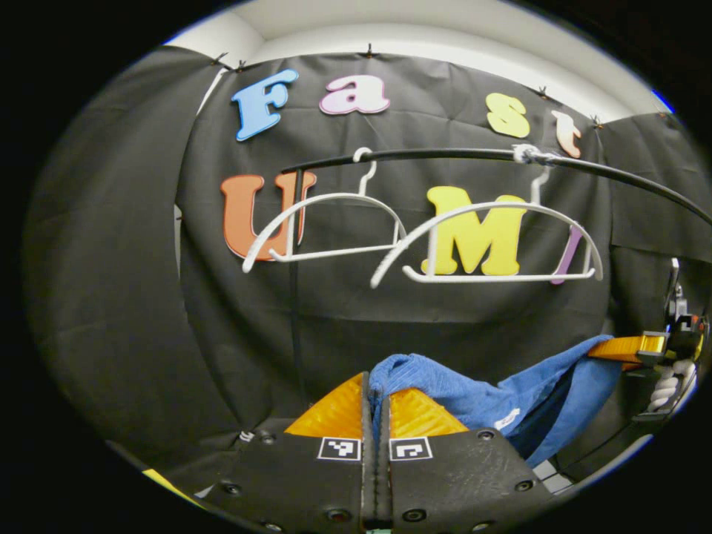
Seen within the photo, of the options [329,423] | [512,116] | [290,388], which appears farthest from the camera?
[290,388]

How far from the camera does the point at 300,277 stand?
0.661m

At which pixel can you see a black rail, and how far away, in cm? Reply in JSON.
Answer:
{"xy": [437, 154], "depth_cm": 25.4}

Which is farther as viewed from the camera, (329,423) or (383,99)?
(383,99)

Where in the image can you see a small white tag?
(506,420)

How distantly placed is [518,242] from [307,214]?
0.630m

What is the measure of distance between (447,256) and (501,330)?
0.377 m

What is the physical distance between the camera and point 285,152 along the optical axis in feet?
1.947

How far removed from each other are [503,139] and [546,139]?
0.699 ft

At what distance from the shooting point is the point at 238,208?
2.048 ft

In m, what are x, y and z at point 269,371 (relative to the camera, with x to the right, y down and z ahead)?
(-0.332, 0.439, 0.768)

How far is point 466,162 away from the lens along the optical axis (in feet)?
1.896

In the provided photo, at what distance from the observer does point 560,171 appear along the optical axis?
536 mm

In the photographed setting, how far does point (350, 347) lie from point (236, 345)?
0.420 m

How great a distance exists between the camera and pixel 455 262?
0.623 m

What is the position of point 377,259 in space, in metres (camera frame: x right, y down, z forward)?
(0.059, -0.024, 0.641)

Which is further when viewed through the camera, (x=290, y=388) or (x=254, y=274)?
(x=290, y=388)

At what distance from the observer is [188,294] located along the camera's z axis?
68.2 cm

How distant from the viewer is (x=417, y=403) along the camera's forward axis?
0.095 meters
